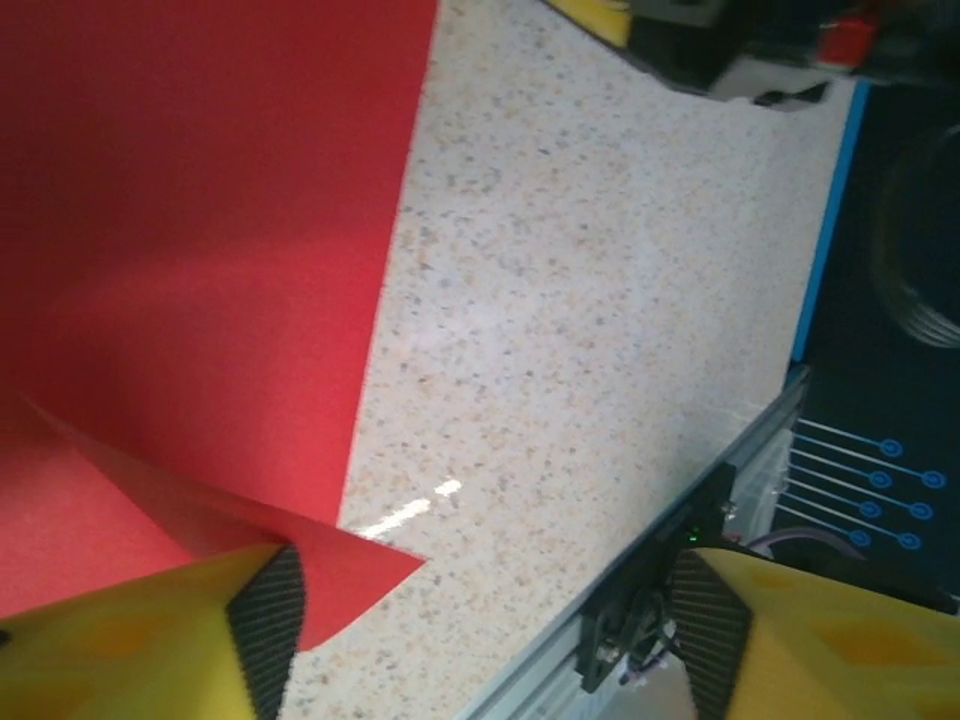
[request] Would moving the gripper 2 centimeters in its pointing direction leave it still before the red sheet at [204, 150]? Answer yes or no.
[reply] yes
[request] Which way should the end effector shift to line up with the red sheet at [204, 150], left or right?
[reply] left
